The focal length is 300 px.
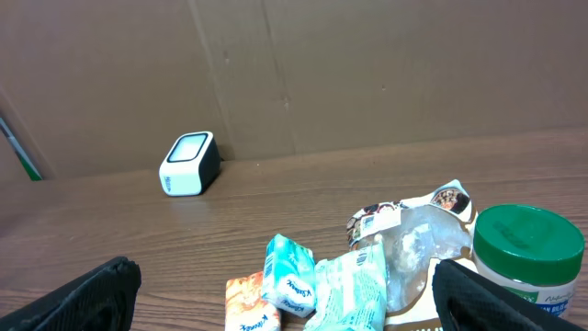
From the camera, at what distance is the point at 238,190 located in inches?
22.11

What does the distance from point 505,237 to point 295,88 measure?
18.07 inches

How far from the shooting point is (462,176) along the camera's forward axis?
0.45 meters

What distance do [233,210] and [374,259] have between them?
11.17 inches

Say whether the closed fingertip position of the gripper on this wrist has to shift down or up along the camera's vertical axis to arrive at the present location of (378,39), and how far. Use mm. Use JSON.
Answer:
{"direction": "up", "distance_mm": 256}

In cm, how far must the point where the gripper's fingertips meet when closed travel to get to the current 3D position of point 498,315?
5.5

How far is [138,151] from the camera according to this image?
0.77 m

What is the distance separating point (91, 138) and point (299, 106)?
57.7cm

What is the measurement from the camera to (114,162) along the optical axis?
80.5 centimetres

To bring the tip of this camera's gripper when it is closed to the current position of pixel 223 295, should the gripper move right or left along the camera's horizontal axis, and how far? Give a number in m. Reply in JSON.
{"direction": "left", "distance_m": 0.077}

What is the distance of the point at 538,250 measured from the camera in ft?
0.68

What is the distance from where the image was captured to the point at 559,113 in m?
0.52

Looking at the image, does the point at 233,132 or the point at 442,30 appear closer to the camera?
the point at 442,30

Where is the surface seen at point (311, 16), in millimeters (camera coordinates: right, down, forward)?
(37, -266, 534)

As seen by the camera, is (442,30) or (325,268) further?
(442,30)

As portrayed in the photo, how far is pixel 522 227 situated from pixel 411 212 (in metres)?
0.11

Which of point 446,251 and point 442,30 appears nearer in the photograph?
point 446,251

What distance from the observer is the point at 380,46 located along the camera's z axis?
53.3 cm

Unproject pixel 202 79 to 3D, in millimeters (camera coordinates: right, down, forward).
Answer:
(-190, -181, 637)

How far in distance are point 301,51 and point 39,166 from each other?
2.832ft

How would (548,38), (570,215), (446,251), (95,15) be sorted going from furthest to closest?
(95,15) → (548,38) → (570,215) → (446,251)

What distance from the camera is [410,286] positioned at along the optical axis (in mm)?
263

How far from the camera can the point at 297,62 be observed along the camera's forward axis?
0.58 metres

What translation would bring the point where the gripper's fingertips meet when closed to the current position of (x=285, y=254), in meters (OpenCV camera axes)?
(-0.006, 0.058, 0.214)

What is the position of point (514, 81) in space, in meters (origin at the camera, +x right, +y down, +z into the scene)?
(0.386, -0.143, 0.511)

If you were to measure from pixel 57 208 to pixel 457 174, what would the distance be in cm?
81.3

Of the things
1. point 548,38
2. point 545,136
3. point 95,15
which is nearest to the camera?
point 548,38
